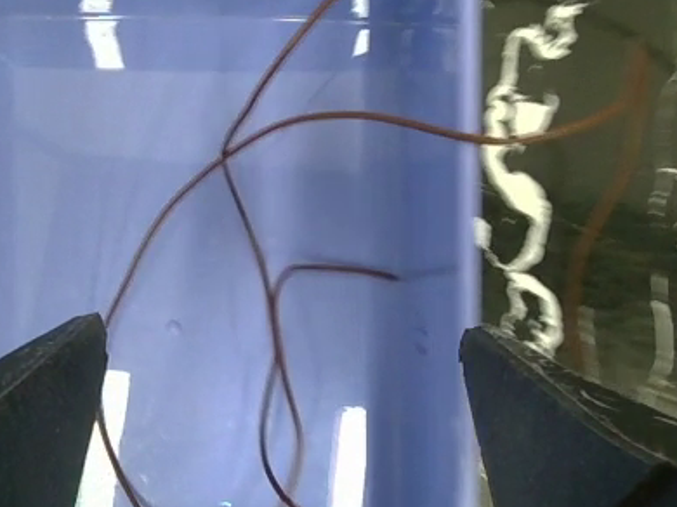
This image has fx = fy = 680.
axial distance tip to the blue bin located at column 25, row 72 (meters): 0.114
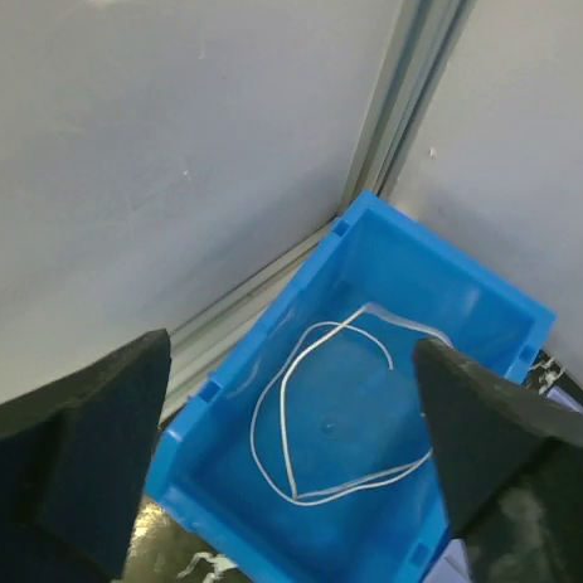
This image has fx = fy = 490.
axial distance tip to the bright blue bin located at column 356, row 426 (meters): 0.082
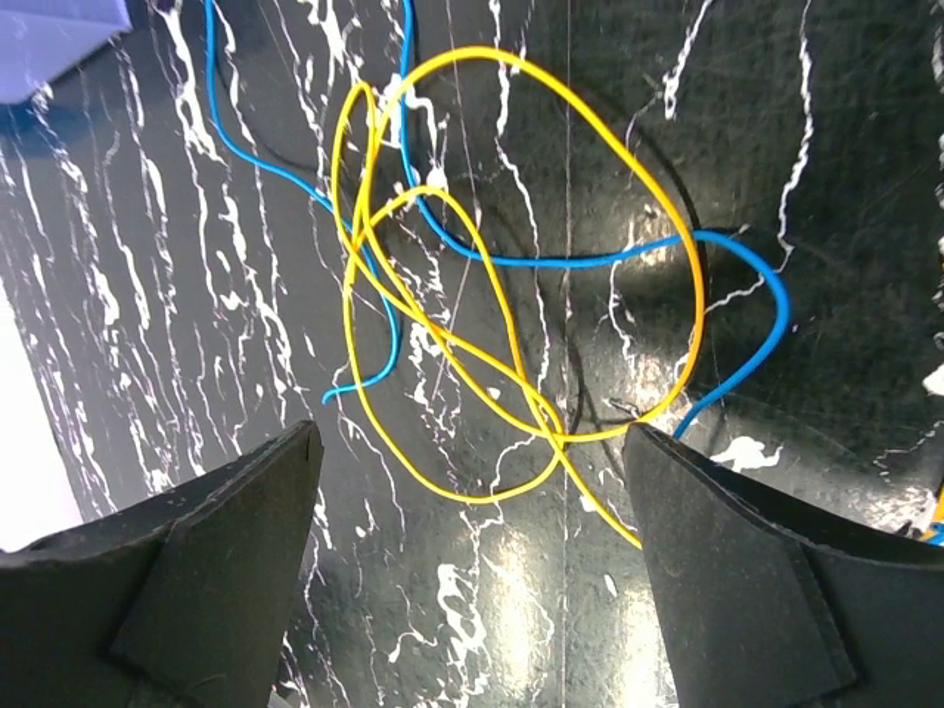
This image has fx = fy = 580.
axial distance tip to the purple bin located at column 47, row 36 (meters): 0.207
